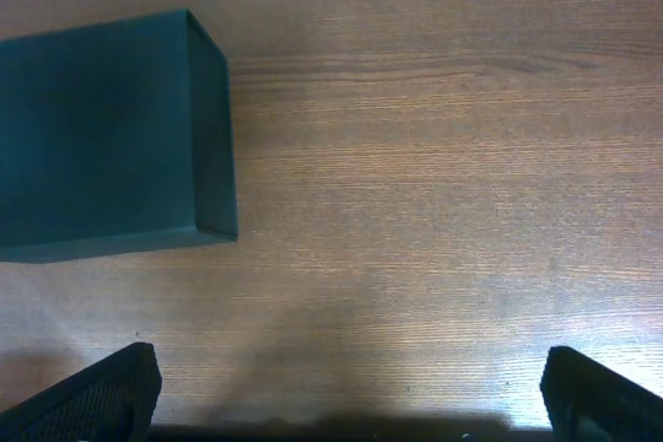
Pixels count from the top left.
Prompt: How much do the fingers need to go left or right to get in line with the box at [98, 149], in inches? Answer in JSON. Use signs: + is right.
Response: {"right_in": -7.9}

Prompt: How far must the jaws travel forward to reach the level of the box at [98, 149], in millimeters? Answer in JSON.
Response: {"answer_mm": 233}

